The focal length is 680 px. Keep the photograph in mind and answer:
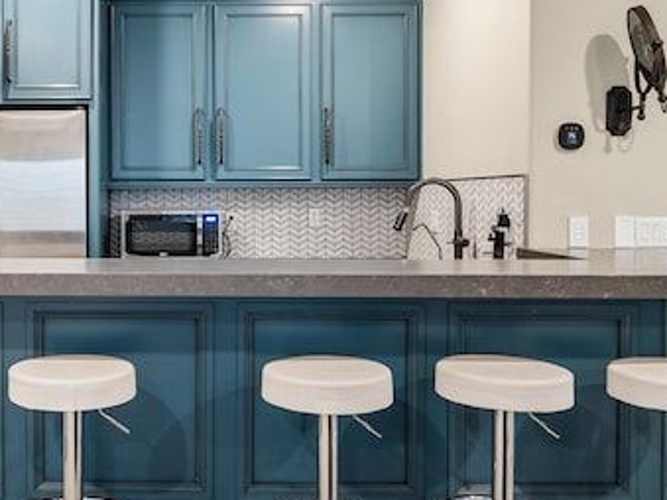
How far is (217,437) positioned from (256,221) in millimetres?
2057

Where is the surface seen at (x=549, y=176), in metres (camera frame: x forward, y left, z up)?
(2.79, -0.82, 0.29)

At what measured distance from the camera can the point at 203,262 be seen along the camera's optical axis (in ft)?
6.70

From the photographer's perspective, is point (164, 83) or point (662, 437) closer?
point (662, 437)

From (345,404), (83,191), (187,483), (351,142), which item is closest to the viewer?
(345,404)

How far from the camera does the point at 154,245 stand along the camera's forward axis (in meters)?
3.61

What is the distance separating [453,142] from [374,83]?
0.64 metres

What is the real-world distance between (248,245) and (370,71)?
120 cm

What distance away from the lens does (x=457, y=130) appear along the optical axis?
11.2ft

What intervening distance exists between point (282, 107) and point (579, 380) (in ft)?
7.11

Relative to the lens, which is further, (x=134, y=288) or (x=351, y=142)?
(x=351, y=142)

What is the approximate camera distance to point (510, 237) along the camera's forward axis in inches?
116

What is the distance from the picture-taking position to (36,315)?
6.44ft

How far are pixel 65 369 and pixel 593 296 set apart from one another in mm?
1379

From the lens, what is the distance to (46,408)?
5.29 feet

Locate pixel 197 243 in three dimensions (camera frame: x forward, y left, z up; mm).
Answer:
(3670, 749, 39)

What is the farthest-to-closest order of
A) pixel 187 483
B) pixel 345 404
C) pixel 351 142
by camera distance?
1. pixel 351 142
2. pixel 187 483
3. pixel 345 404

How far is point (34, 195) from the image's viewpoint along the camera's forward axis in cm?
313

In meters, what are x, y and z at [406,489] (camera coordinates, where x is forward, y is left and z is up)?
(2.16, -0.21, -0.72)

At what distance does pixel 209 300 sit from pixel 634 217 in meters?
1.74

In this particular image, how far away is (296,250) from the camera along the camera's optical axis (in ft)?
13.2

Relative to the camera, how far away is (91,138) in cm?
321
